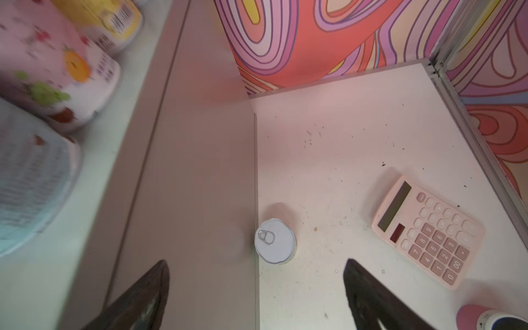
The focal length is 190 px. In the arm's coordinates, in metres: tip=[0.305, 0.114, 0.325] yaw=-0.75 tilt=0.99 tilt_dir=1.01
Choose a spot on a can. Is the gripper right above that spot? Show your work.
Can: at (275, 242)
Spot straight below the gripper: (295, 271)
Gap right in the image: about -0.026 m
Gap up in the image: about 0.044 m
Image right, in the arm's axes = (cos(yaw), sin(yaw)) = (cos(-0.75), sin(-0.75)) = (0.732, -0.682)
Image up, in the arm's axes = (-sin(yaw), cos(yaw)) = (0.682, 0.732)
Move = gap right * image right + gap up * image up = -0.026 * (0.732, -0.682) + 0.044 * (0.682, 0.732) = (0.011, 0.050) m
New position = tip + move = (0.305, 0.114) + (0.011, 0.050) = (0.316, 0.164) m
Distance to move = sqrt(0.011^2 + 0.050^2) = 0.051 m
Lined up (within 0.02 m)? 0.051 >= 0.02, so no
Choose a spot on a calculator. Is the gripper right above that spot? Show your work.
Calculator: at (422, 226)
Spot straight below the gripper: (295, 271)
Gap right in the image: about 0.227 m
Gap up in the image: about 0.064 m
Image right, in the arm's axes = (cos(yaw), sin(yaw)) = (cos(-0.75), sin(-0.75)) = (0.732, -0.682)
Image up, in the arm's axes = (-sin(yaw), cos(yaw)) = (0.682, 0.732)
Move = gap right * image right + gap up * image up = 0.227 * (0.732, -0.682) + 0.064 * (0.682, 0.732) = (0.210, -0.108) m
New position = tip + move = (0.305, 0.114) + (0.210, -0.108) = (0.515, 0.006) m
Distance to move = sqrt(0.210^2 + (-0.108)^2) = 0.236 m
Lined up (within 0.02 m)? 0.236 >= 0.02, so no
